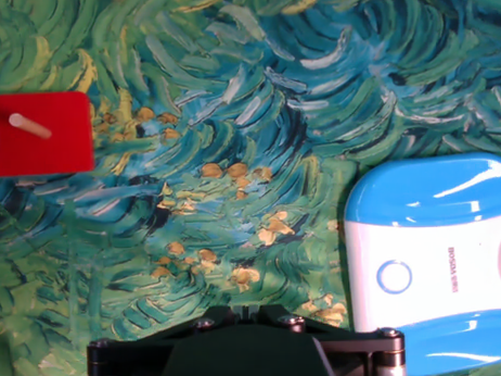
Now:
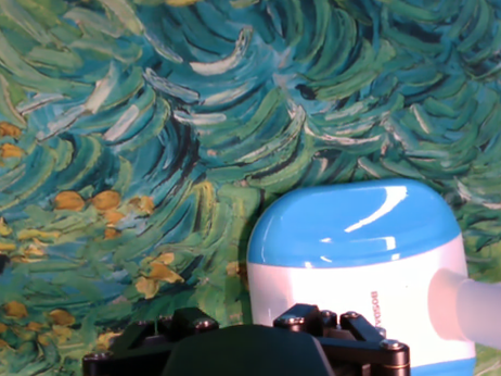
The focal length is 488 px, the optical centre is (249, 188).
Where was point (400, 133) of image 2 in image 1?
[482, 112]
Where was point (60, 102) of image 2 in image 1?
[204, 96]
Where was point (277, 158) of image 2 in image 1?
[370, 136]
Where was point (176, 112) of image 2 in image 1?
[289, 101]
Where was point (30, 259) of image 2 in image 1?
[185, 212]
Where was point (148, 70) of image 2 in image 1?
[267, 68]
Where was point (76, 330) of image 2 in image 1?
[217, 265]
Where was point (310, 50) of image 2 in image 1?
[401, 43]
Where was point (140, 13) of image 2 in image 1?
[262, 23]
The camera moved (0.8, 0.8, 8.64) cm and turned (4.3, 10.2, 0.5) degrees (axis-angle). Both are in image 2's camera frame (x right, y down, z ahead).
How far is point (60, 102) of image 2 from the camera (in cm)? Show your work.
Match in image 1: (204, 96)
Lens distortion: small
Without the rotation = (204, 96) rotated by (-4.3, -10.2, -0.5) degrees = (114, 132)
Shift in x = 114 - 60 = 54 px
Pixels from centre = 114 - 249 = -135 px
Depth = (focal length · move right - pixels from centre · move ahead) / shift = (488 · 0.8 - (-135) · 8.64) / 54 = (390.4 - (-1166.4)) / 54 = 1556.8 / 54 = 28.8 cm
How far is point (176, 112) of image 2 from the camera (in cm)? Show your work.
Match in image 1: (289, 101)
Lens distortion: small
Without the rotation = (289, 101) rotated by (-4.3, -10.2, -0.5) degrees = (201, 138)
Shift in y = 138 - 112 = 26 px
Pixels from centre = 138 - 188 = -50 px
Depth = (focal length · move down - pixels from centre · move ahead) / shift = (488 · 0.8 - (-50) · 8.64) / 26 = (390.4 - (-432)) / 26 = 822.4 / 26 = 31.6 cm
